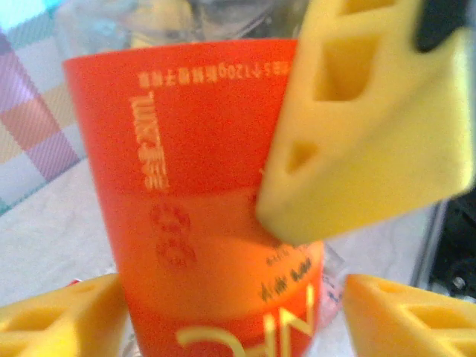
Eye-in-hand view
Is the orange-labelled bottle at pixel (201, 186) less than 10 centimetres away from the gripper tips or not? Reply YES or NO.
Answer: YES
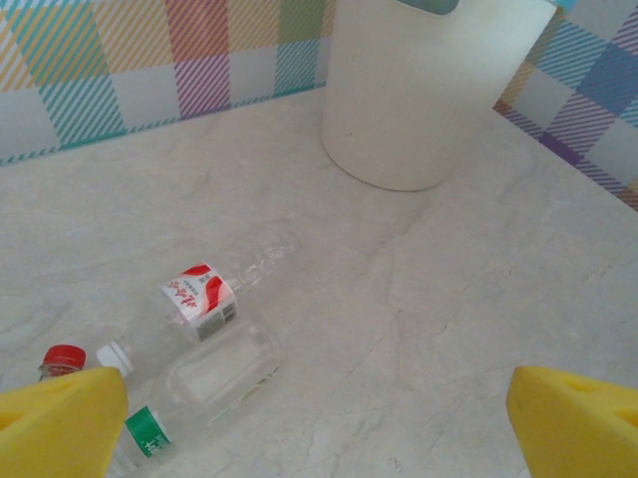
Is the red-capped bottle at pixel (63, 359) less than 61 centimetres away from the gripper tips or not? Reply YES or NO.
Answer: YES
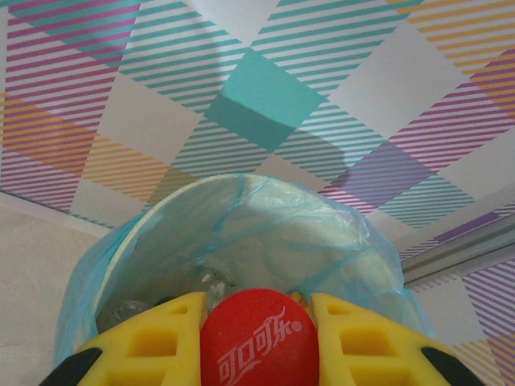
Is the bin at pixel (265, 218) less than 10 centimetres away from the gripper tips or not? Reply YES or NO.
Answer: NO
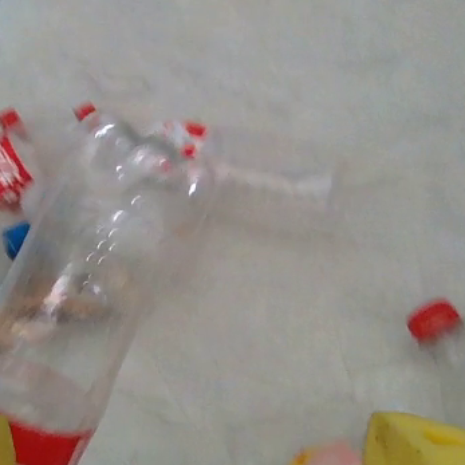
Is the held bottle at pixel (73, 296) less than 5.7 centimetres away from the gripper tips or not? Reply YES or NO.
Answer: NO
